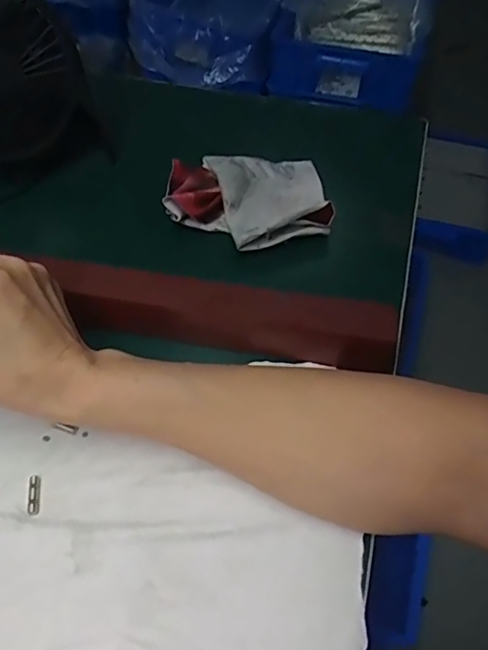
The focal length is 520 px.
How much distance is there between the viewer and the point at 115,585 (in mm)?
258

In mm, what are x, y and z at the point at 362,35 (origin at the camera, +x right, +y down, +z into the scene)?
(265, -651, 1164)

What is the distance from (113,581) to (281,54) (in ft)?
3.56

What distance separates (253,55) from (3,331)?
1055 millimetres

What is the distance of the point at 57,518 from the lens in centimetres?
27.6

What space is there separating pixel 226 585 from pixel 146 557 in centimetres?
4.2

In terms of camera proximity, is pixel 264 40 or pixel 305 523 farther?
pixel 264 40

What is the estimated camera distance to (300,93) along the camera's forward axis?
1148mm

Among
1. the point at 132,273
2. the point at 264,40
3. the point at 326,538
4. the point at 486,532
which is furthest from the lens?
the point at 264,40

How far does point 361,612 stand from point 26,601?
162 mm

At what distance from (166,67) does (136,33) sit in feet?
0.33

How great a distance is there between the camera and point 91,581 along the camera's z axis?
0.26 meters

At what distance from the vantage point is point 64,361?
0.26 metres

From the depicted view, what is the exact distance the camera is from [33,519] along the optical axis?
0.28 metres

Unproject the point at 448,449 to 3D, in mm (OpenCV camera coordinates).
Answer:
(92, 56, 240)

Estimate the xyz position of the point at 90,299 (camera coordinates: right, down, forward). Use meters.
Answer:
(-0.095, -0.016, 0.319)

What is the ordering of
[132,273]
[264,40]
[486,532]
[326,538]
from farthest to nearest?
[264,40] > [132,273] > [326,538] > [486,532]

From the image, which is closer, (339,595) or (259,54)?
(339,595)

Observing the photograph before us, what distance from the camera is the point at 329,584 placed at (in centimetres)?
25.9

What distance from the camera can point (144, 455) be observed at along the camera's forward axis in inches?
11.60

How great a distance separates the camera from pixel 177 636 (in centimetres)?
24.7

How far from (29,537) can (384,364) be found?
219 millimetres
